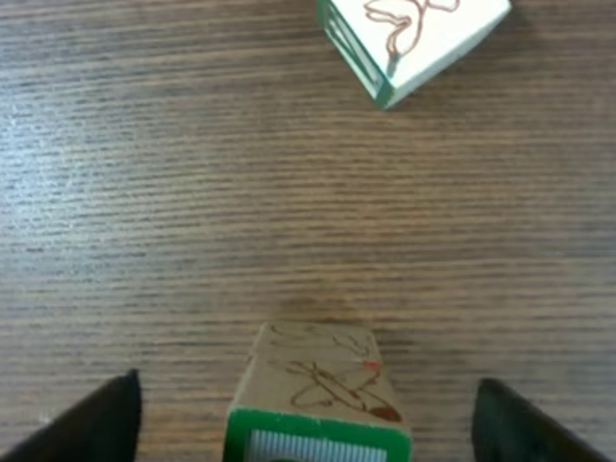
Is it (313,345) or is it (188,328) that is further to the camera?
(188,328)

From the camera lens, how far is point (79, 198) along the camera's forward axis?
0.479ft

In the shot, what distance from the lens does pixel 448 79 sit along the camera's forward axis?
139mm

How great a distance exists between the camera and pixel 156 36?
14.2 cm

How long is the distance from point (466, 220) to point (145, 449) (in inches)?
4.37

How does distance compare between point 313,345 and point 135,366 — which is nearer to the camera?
point 313,345

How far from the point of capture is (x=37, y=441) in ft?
0.225

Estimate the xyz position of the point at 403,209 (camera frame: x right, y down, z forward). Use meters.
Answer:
(0.026, -0.006, 0.142)

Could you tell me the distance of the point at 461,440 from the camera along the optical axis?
0.477ft

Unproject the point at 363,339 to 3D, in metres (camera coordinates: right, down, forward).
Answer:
(0.014, 0.027, 0.132)

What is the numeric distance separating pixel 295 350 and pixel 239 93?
0.070 meters

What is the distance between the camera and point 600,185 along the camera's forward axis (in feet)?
0.455

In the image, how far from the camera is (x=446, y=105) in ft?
0.456

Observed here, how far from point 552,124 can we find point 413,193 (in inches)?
1.63

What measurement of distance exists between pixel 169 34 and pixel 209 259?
63 millimetres

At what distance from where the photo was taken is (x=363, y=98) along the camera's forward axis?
0.140 metres

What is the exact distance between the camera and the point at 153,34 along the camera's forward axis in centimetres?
14.2

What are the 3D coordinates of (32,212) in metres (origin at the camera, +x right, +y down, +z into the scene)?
(-0.078, -0.005, 0.147)

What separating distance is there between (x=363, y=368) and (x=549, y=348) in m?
0.062

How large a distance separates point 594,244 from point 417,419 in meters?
0.067

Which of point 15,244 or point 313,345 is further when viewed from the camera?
point 15,244
